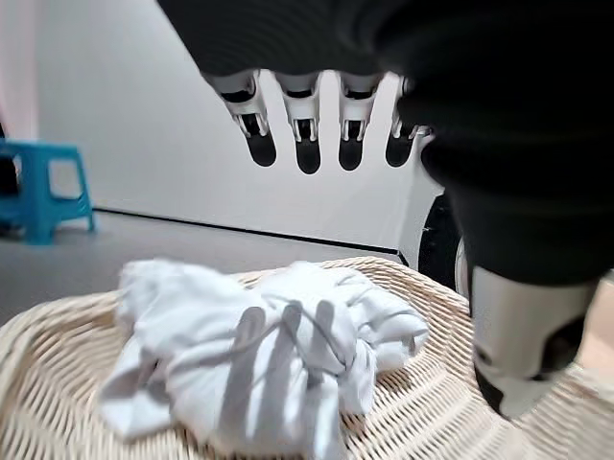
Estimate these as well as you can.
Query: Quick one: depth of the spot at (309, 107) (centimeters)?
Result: roughly 15.3cm
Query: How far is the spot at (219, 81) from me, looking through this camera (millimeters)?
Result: roughly 105mm
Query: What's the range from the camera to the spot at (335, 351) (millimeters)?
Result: roughly 236mm
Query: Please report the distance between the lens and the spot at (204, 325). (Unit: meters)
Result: roughly 0.235m
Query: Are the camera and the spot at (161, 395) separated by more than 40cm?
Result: no
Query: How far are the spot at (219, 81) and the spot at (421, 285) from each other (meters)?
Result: roughly 0.333m
